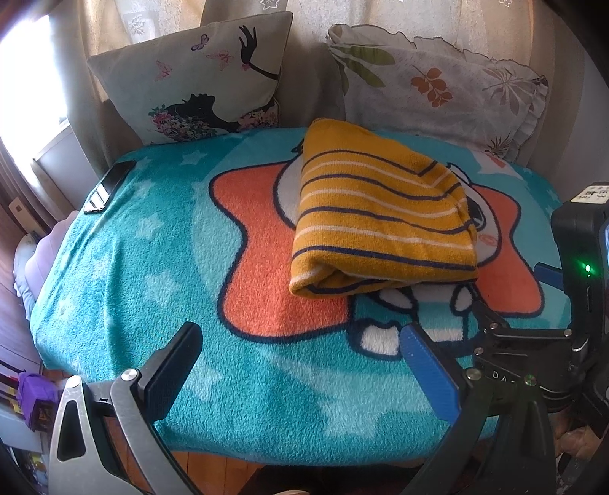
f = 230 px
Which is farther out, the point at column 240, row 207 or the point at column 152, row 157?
point at column 152, row 157
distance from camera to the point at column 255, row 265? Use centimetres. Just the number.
25.4
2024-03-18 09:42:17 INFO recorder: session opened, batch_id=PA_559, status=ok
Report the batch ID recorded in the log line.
The batch ID is PA_559.
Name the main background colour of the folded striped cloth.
The folded striped cloth is mainly mustard yellow.
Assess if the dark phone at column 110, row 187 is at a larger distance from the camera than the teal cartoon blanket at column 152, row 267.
yes
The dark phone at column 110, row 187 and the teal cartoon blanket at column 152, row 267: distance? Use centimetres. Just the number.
29.6
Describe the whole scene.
A soft surface is covered with a fuzzy star-patterned cartoon blanket, and a folded striped cloth rests on it near two printed pillows. A phone lies toward the left, close to a bright window, and curtains hang behind the pillows. Dark gripper parts reach in from the bottom and right, one of them with a small green light.
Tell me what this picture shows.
A folded striped cloth lies on a bed or couch covered with a cartoon-print blanket, with two pillows behind it and gripper jaws in the foreground.
